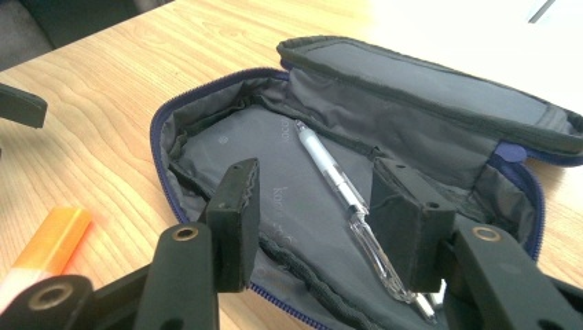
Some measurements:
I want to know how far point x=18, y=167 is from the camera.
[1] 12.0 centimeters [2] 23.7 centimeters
2
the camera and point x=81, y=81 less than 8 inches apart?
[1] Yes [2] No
2
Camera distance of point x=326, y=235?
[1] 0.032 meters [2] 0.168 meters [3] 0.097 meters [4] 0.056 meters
2
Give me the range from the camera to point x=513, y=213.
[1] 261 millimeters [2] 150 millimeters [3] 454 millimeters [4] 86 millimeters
2
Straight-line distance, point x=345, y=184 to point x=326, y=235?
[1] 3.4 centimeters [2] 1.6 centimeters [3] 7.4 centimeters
1
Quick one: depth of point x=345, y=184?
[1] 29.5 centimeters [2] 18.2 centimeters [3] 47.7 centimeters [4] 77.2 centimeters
2
